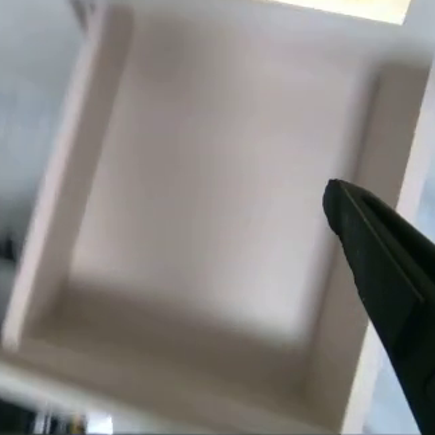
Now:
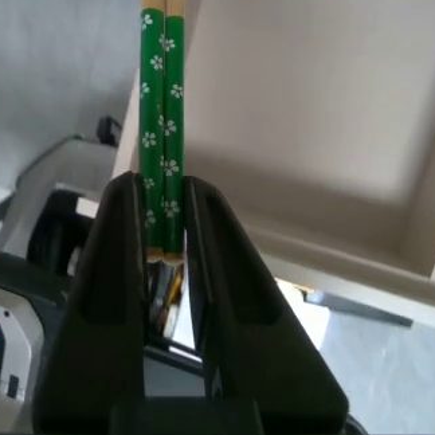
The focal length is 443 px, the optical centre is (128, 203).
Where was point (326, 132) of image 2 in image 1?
[229, 266]
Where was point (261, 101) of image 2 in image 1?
[165, 232]
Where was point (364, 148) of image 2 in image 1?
[264, 283]
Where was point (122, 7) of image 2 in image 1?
[30, 114]
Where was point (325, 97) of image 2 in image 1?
[226, 231]
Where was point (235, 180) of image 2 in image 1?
[140, 314]
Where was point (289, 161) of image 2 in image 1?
[193, 295]
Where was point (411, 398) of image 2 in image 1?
out of view
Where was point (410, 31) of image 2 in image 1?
[298, 174]
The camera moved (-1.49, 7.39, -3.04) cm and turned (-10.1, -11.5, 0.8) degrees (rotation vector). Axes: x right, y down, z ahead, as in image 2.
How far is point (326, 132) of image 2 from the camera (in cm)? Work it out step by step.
In image 1: (229, 266)
Lens distortion: small
With the camera's turn undone = (229, 266) rotated by (10.1, 11.5, -0.8) degrees = (328, 187)
Parallax in y = 187 - 132 = 55 px
Pixels from centre = 187 - 203 = -16 px
Depth = (focal length * move down - pixels from centre * move ahead) / parallax = (443 * 7.39 - (-16) * (-3.04)) / 55 = (3273.77 - 48.64) / 55 = 3225.13 / 55 = 58.6 cm
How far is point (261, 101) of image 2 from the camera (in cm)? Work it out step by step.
In image 1: (165, 232)
Lens distortion: small
With the camera's turn undone = (165, 232) rotated by (10.1, 11.5, -0.8) degrees = (258, 152)
Parallax in y = 152 - 101 = 51 px
Pixels from centre = 152 - 203 = -51 px
Depth = (focal length * move down - pixels from centre * move ahead) / parallax = (443 * 7.39 - (-51) * (-3.04)) / 51 = (3273.77 - 155.04) / 51 = 3118.73 / 51 = 61.2 cm
